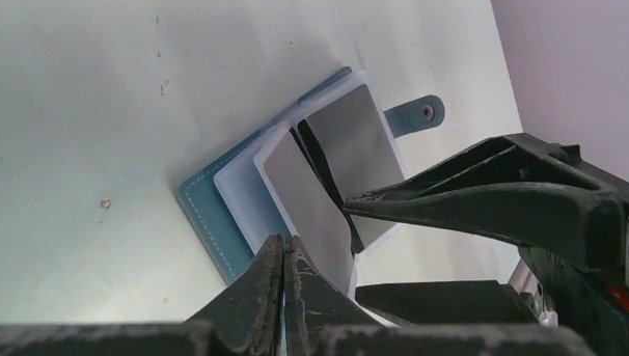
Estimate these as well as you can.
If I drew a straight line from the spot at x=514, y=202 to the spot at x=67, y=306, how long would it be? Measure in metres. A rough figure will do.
About 0.16 meters

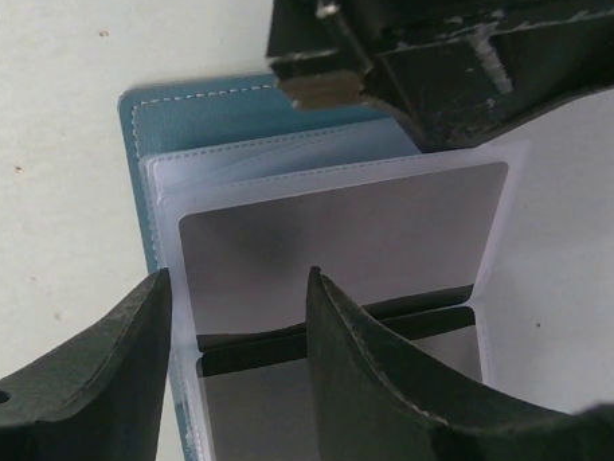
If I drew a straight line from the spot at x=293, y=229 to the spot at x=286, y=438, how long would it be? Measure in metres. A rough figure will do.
About 0.06 meters

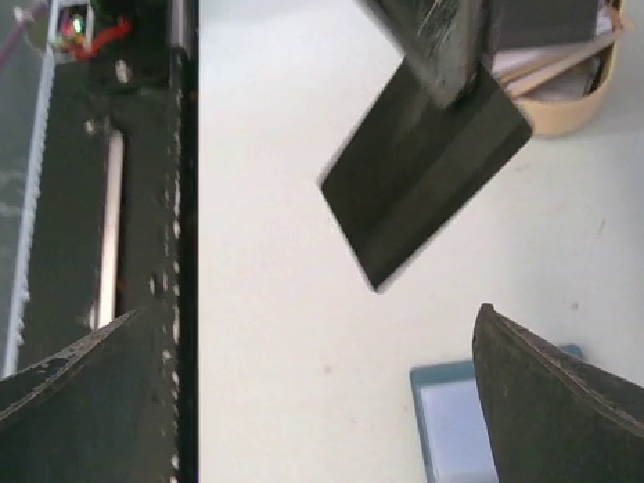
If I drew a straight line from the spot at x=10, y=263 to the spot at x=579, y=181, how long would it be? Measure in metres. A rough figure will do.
About 0.42 meters

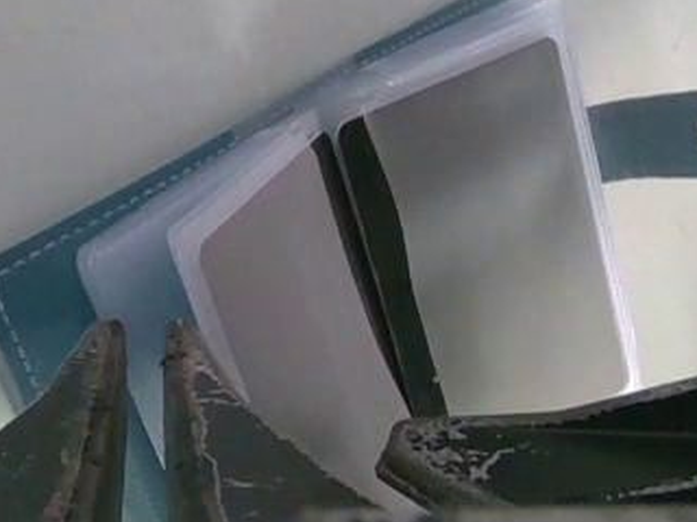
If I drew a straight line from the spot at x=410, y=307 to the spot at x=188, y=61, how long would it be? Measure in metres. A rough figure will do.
About 0.07 meters

